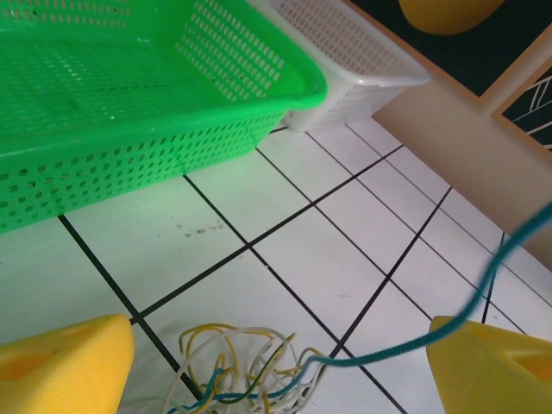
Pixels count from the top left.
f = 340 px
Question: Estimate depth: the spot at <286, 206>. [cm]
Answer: 32.2

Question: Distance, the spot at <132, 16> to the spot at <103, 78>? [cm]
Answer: 10.0

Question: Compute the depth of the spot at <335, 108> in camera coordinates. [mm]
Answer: 391

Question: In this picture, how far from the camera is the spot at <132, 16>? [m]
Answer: 0.365

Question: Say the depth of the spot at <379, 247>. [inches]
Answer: 13.6

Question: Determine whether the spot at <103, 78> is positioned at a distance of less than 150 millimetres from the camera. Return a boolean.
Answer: False

